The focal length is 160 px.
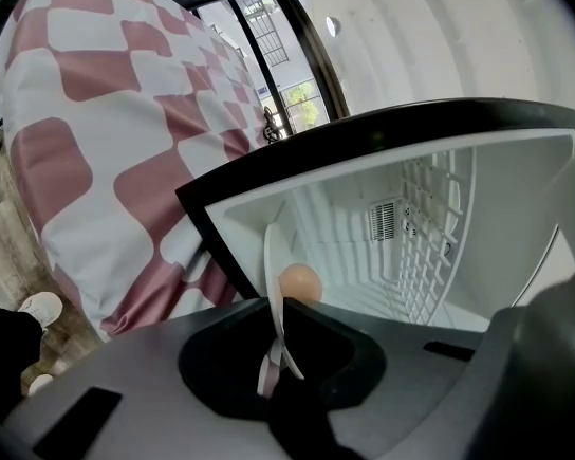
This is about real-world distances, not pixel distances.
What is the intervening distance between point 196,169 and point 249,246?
11.1 centimetres

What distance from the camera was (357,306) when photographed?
355 millimetres

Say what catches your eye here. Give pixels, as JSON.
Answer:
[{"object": "plate", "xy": [272, 265]}, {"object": "egg", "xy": [301, 284]}]

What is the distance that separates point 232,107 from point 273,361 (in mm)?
475

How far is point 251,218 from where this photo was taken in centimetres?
14.4

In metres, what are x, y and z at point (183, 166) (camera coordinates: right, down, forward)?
(-0.110, -0.067, 0.142)

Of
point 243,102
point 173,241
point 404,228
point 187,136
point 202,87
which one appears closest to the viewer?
point 173,241

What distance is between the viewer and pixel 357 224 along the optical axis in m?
0.323

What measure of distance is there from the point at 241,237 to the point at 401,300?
0.394 metres

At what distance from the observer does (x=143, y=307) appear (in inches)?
3.27

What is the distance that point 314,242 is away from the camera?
36.1cm

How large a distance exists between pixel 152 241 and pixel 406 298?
1.435ft

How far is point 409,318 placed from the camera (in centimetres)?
27.5

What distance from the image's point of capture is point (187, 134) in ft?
0.491

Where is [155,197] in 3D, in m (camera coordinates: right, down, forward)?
(-0.111, -0.027, 0.109)

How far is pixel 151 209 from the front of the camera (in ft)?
0.341

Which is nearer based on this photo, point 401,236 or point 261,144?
point 401,236

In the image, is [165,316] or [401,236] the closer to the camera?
[165,316]
